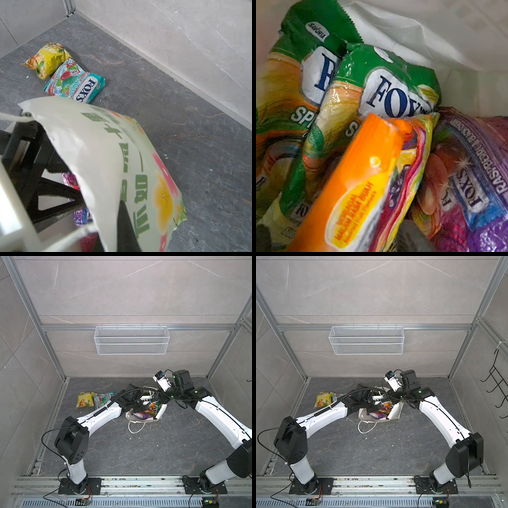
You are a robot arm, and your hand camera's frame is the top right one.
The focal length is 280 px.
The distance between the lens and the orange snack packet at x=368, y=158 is 9.8cm.
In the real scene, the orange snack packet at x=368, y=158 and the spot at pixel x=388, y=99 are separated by 7.7cm, point to point.
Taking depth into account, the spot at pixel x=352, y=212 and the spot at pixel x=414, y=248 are 2.0cm apart.
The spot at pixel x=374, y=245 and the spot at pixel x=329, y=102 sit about 7.7cm from each other.
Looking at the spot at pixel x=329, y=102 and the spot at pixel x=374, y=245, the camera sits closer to the spot at pixel x=374, y=245.
